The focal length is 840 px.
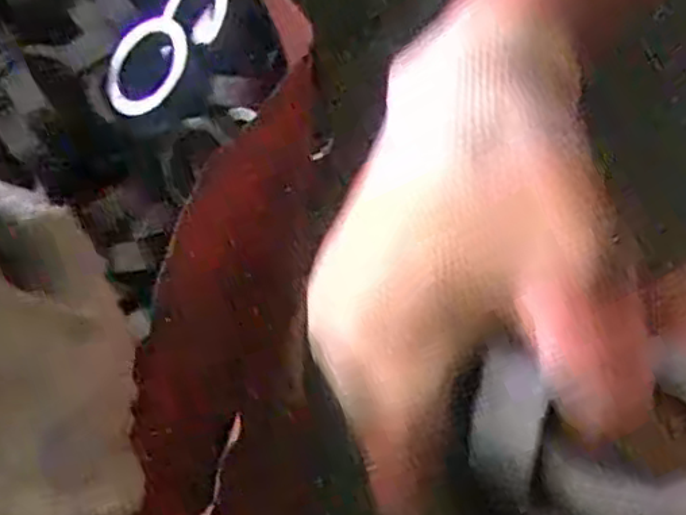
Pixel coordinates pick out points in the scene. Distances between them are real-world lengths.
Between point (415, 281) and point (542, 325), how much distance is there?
0.032 m

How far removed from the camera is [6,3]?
52.7 centimetres

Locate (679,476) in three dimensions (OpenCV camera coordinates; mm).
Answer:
(80, 52, 204)

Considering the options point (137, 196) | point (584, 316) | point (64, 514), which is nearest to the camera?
point (64, 514)

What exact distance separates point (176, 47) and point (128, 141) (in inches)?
2.14

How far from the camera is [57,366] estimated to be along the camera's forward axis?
185mm

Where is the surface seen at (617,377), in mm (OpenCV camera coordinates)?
(66, 29, 205)

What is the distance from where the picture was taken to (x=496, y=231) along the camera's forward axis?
0.689ft

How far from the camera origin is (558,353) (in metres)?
0.207

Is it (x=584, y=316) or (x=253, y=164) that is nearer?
(x=584, y=316)

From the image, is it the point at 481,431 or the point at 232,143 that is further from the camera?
the point at 232,143

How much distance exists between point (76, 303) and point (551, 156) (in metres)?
0.121

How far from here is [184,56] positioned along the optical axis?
426 millimetres

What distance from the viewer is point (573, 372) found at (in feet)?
0.679

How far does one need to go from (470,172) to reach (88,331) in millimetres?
102

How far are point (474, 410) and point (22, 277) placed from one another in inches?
4.48

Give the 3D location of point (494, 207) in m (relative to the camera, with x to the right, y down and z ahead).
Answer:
(0.038, -0.012, 0.212)

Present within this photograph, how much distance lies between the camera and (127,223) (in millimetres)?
460

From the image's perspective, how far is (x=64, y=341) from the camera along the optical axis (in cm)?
18.6

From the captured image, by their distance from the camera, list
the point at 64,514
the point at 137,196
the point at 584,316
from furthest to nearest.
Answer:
the point at 137,196, the point at 584,316, the point at 64,514

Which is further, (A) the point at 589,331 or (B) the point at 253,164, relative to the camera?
(B) the point at 253,164

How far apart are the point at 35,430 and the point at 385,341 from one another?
0.087 m

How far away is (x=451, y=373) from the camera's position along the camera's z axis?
21.1cm
